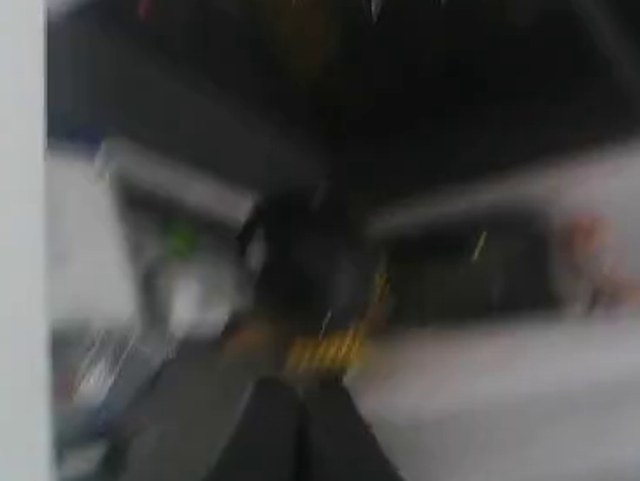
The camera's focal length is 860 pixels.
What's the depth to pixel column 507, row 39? 1.35 m
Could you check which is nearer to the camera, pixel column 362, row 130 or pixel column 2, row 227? pixel column 2, row 227
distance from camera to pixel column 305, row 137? 1.53 m
